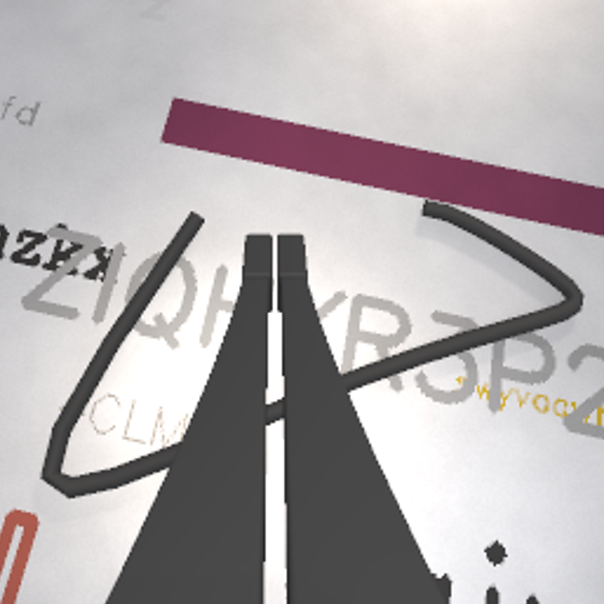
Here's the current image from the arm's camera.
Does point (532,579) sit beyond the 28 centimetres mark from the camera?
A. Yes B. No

B.

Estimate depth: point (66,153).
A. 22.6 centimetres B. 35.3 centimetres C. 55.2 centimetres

A.

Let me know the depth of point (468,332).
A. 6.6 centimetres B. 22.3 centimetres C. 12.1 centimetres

B.

